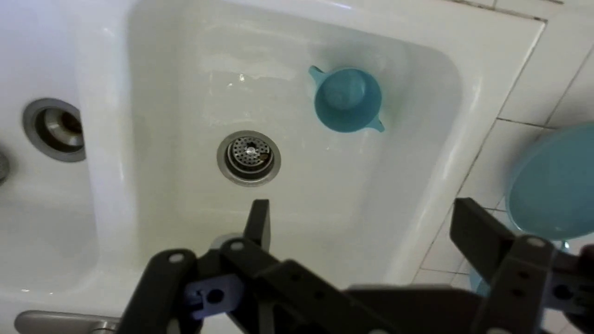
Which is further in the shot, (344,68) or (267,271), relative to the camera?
(344,68)

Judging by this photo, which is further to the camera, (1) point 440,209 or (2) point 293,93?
(2) point 293,93

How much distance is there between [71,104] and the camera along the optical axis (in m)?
0.57

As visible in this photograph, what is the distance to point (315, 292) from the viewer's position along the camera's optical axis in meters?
0.09

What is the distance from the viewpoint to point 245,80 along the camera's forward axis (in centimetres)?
53.0

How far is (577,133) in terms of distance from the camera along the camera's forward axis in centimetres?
35.3

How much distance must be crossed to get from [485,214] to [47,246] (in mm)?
682

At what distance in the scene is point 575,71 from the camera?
33.3 centimetres

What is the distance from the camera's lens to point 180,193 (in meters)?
0.64

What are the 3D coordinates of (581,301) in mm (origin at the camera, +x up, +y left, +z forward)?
(-43, -92, 112)

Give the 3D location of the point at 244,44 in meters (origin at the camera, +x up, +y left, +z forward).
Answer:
(0.184, 0.081, 0.501)

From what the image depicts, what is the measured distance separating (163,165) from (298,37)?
0.945 feet

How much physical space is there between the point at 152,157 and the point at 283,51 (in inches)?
9.63

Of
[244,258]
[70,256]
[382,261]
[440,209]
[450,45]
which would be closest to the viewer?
[244,258]

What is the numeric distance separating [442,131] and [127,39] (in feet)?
1.17

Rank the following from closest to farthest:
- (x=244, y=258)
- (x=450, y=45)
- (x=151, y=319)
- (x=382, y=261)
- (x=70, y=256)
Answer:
(x=151, y=319) → (x=244, y=258) → (x=450, y=45) → (x=382, y=261) → (x=70, y=256)

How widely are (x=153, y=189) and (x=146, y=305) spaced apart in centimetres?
45.5

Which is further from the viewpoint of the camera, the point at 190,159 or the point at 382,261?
the point at 190,159

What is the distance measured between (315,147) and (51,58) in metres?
0.43

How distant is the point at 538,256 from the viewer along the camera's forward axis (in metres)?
0.11

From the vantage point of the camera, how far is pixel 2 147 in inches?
23.62

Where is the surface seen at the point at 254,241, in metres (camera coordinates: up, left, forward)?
(-0.026, 0.017, 0.125)

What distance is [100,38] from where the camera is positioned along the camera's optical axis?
0.34 metres
